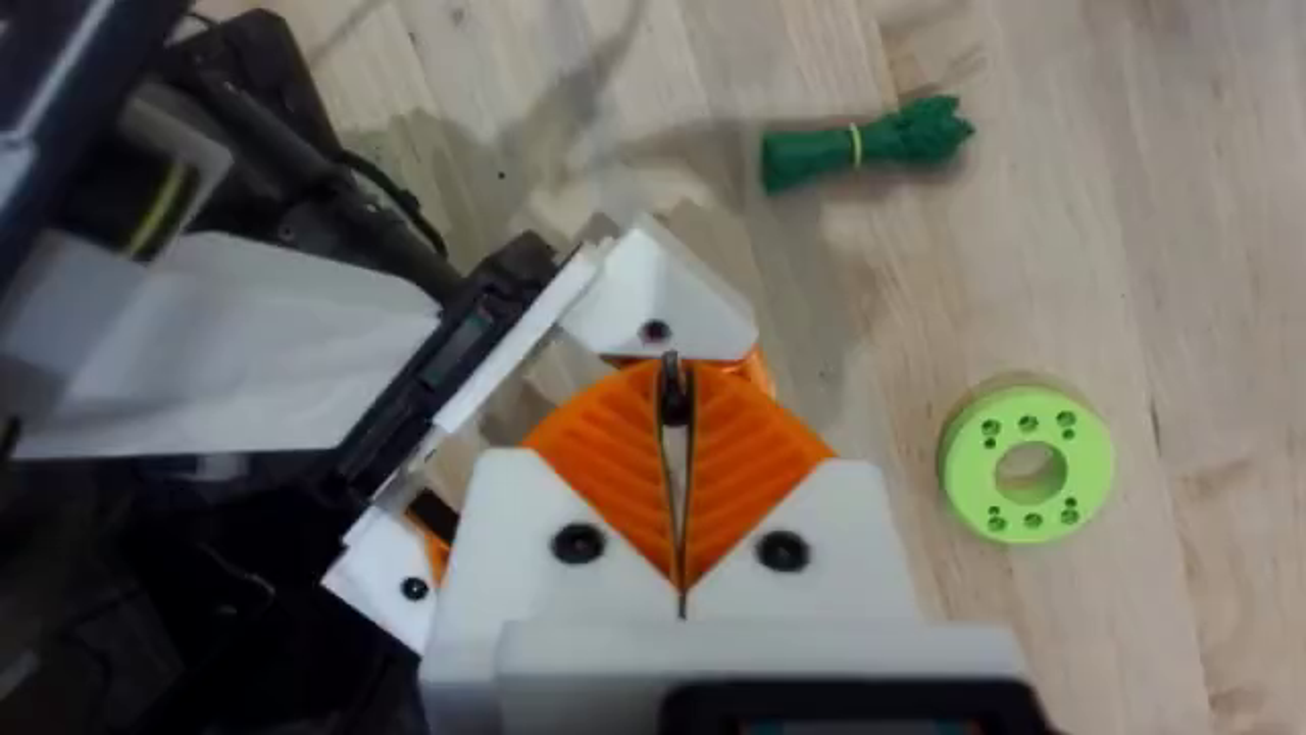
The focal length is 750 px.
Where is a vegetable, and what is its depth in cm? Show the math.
Pixel: (868, 141)
Endpoints: (760, 161), (972, 125)
Span in the image = sqrt((972 - 760)**2 + (161 - 125)**2) = 215 px
Actual span ~ 9.9 cm
Depth = focal length * actual span / span in the image = 750 * 9.9 / 215 = 34.5 cm
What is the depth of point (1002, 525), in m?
0.41
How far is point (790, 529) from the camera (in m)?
0.15
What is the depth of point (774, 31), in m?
0.37
